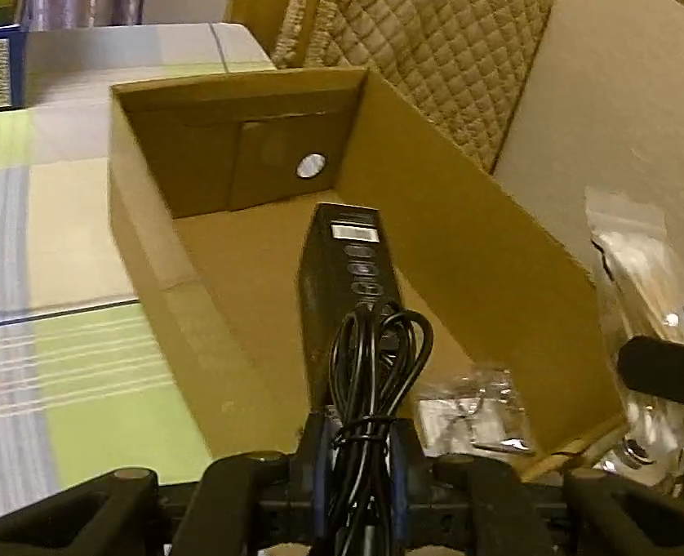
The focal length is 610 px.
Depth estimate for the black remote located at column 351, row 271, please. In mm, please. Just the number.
375
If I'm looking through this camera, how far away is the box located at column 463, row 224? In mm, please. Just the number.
430
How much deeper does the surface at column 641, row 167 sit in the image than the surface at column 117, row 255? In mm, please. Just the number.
348
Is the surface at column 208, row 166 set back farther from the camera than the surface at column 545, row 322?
yes
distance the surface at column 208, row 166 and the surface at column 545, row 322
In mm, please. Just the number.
275
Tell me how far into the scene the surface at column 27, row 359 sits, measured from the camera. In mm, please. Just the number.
363
